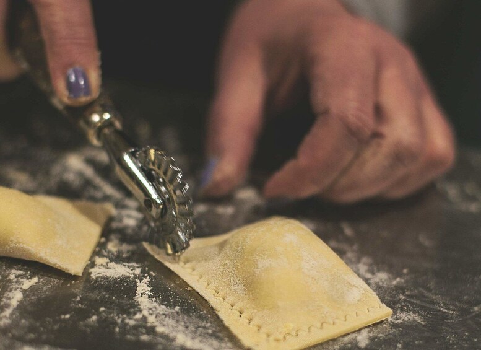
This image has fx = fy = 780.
From the camera's point of view, how much farther is the spot at pixel (218, 121) than the spot at pixel (73, 275) (cm)? No need to be exact.
My estimate is 8 cm.
Need depth of the fluted cutting wheel from the camera. I need it in cm. No need to be exact.
25 cm or so.
distance from camera to the ravioli seen at (278, 285) (cm)? No need to be exact.
I'd estimate 24 cm.
How much is the distance from the fluted cutting wheel seen at (172, 201) to the ravioli seen at (278, 285) (cm)? No need to be exact.
I'd say 4 cm.
Find the depth of the spot at pixel (198, 267). I need it in cm. No need to be exact.
About 25 cm from the camera.
Depth to the spot at pixel (17, 245), please. I need it in cm. No need to be exact.
I'd estimate 25 cm.
